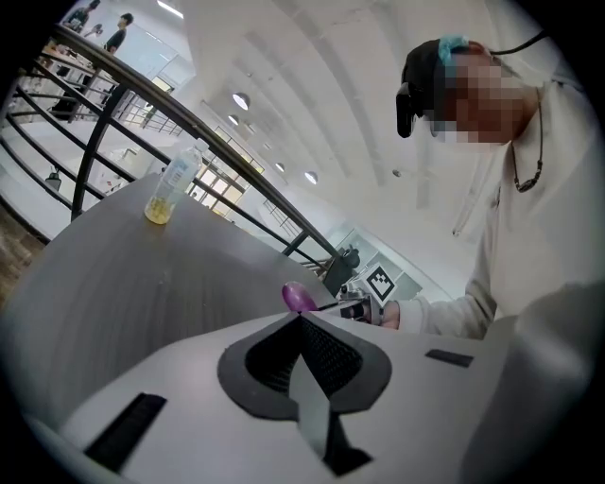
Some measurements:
The point at column 235, row 125 vs the point at column 301, row 109, which is nearer the lens? Answer: The point at column 301, row 109.
Looking at this photo, what's the depth of the point at column 316, row 193? Answer: 587 cm.
How far is the point at column 252, row 257 from where the picture was taken? Answer: 54 cm.
If you stretched a string from the point at column 252, row 257 straight to the point at column 316, row 193, how long would it be? Answer: 579 cm.
